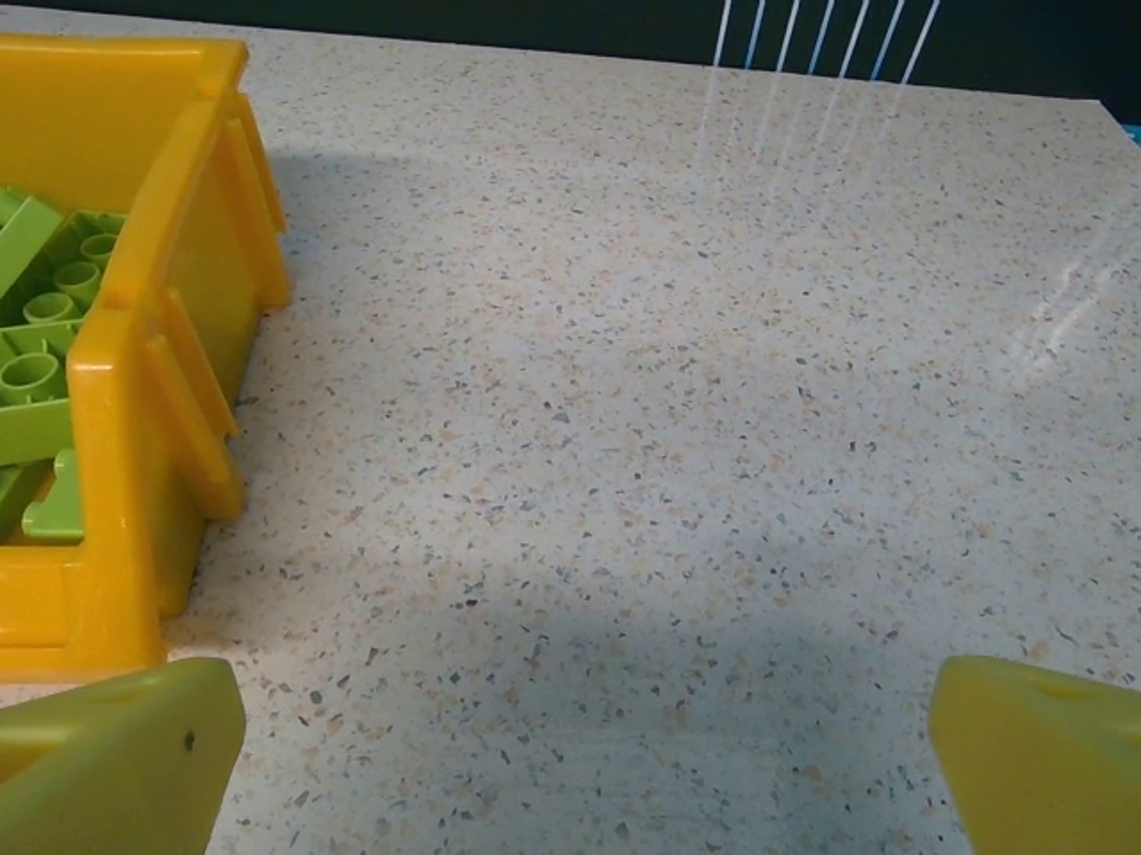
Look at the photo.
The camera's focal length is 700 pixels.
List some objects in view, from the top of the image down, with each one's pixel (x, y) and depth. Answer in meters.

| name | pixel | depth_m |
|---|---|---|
| yellow plastic bin | [163, 136] | 0.221 |
| green toy brick | [27, 223] | 0.202 |
| green toy brick | [72, 260] | 0.229 |
| green toy brick | [34, 403] | 0.175 |
| green toy brick | [20, 485] | 0.181 |
| green toy brick | [57, 517] | 0.156 |

